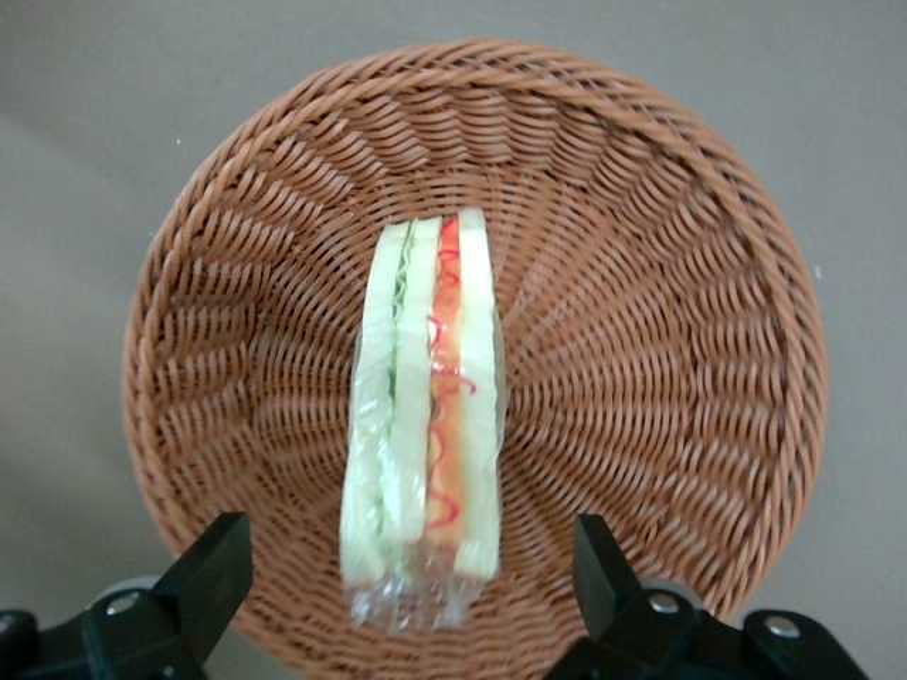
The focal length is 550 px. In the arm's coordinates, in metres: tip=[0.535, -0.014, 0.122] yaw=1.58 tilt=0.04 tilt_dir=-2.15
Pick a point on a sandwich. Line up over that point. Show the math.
Sandwich: at (427, 397)
Spot straight below the gripper: (416, 523)
Offset right in the picture ≈ 0.001 m
Offset up in the picture ≈ 0.033 m
Picture right, in the arm's axes = (cos(yaw), sin(yaw)) = (cos(1.58), sin(1.58)) = (-0.009, 1.000)
Picture up, in the arm's axes = (-sin(yaw), cos(yaw)) = (-1.000, -0.009)
Move = offset right × picture right + offset up × picture up = 0.001 × (-0.009, 1.000) + 0.033 × (-1.000, -0.009) = (-0.033, 0.001) m
New position = tip + move = (0.535, -0.014) + (-0.033, 0.001) = (0.502, -0.013) m
Distance to move = √((-0.033)² + 0.001²) = 0.033 m
Lined up before moving (within 0.02 m)? 0.033 ≥ 0.02, so no
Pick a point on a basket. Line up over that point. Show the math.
Basket: at (666, 255)
Spot straight below the gripper: (416, 523)
Offset right in the picture ≈ 0.105 m
Offset up in the picture ≈ 0.079 m
Picture right, in the arm's axes = (cos(yaw), sin(yaw)) = (cos(1.58), sin(1.58)) = (-0.009, 1.000)
Picture up, in the arm's axes = (-sin(yaw), cos(yaw)) = (-1.000, -0.009)
Move = offset right × picture right + offset up × picture up = 0.105 × (-0.009, 1.000) + 0.079 × (-1.000, -0.009) = (-0.080, 0.104) m
New position = tip + move = (0.535, -0.014) + (-0.080, 0.104) = (0.455, 0.090) m
Distance to move = √((-0.080)² + 0.104²) = 0.131 m
Lined up before moving (within 0.02 m)? 0.131 ≥ 0.02, so no
